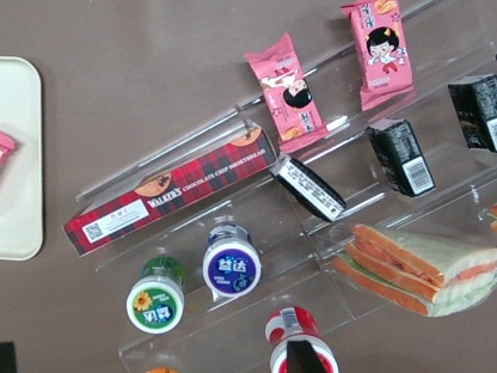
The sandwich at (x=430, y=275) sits 0.269 meters from the gripper's fingertips.
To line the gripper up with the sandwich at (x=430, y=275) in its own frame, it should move 0.193 meters to the right and 0.036 meters down.
